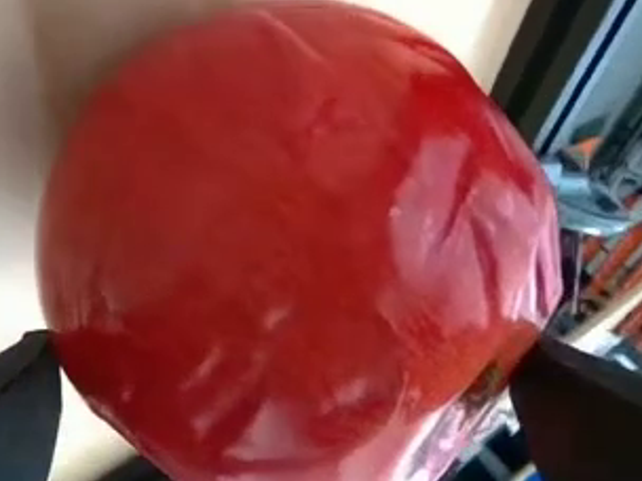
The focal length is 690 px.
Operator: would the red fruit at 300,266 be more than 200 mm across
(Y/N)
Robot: N
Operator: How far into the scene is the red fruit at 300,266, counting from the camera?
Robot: 0.080 m
